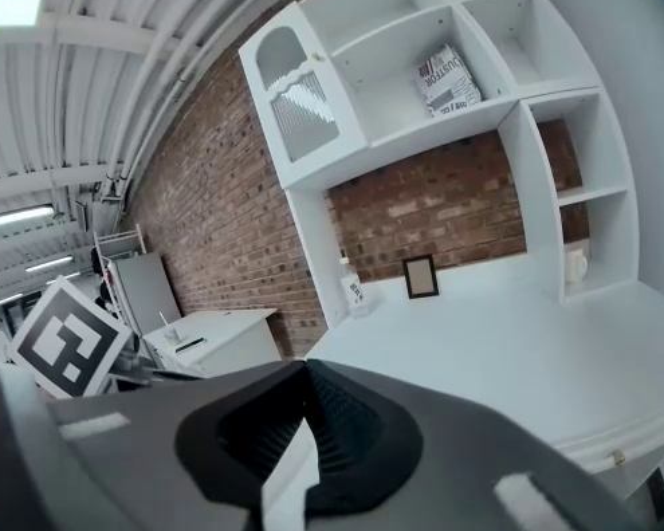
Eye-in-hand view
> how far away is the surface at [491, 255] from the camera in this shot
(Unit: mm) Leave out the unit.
654
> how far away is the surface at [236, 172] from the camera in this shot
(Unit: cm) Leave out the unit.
103.7
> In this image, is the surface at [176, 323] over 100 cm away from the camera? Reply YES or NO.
YES.
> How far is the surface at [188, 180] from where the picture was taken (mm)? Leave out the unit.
1262
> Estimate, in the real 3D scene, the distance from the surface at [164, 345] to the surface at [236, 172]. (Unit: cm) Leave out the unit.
113.3
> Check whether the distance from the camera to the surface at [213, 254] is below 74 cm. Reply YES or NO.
NO.
